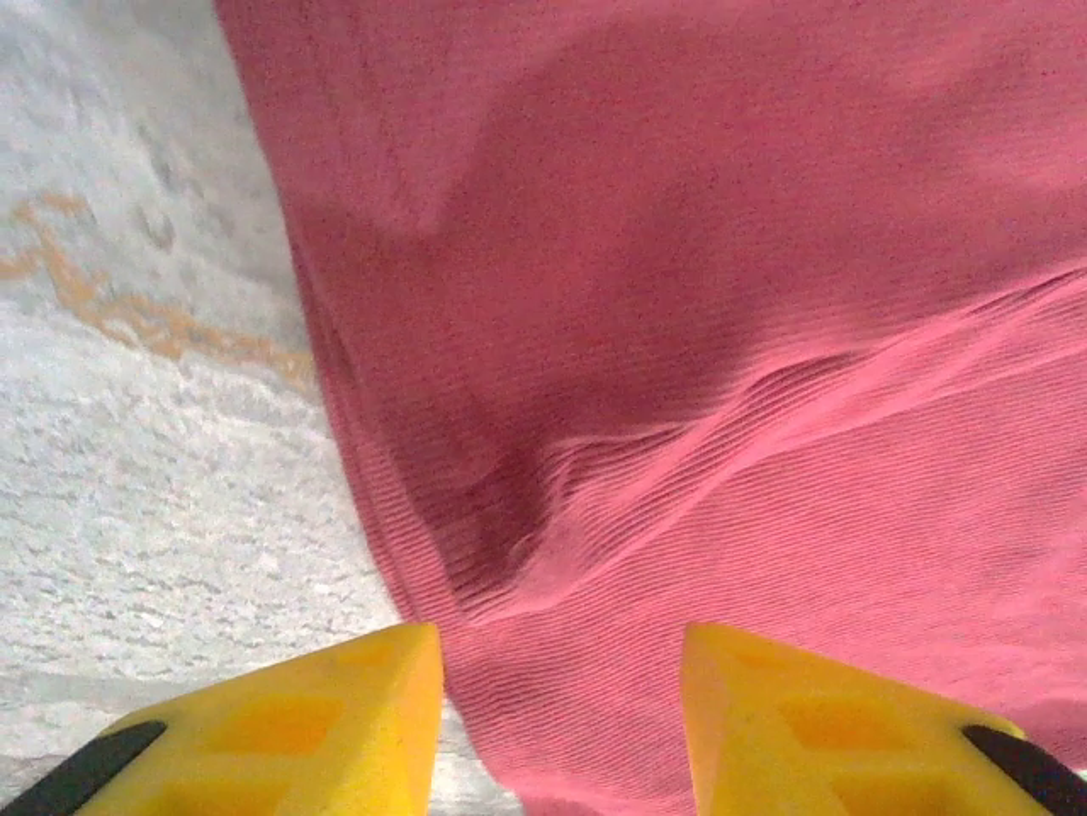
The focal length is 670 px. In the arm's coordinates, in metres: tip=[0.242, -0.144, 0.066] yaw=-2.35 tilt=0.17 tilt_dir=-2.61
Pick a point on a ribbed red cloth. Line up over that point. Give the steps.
Ribbed red cloth: pixel (697, 296)
Where the gripper would land: (537, 549)
Error right in the picture ~ 0.031 m
Error up in the picture ~ 0.037 m
Picture right, in the arm's axes = (cos(yaw), sin(yaw)) = (cos(-2.35), sin(-2.35)) = (-0.703, -0.711)
Picture up, in the arm's axes = (-sin(yaw), cos(yaw)) = (0.711, -0.703)
Move = error right * picture right + error up * picture up = 0.031 * (-0.703, -0.711) + 0.037 * (0.711, -0.703) = (0.005, -0.048) m
Goal = tip + move = (0.242, -0.144) + (0.005, -0.048) = (0.247, -0.192) m
Distance to move = sqrt(0.005**2 + (-0.048)**2) = 0.048 m
Lined up before the move (within 0.02 m)? 0.048 >= 0.02, so no
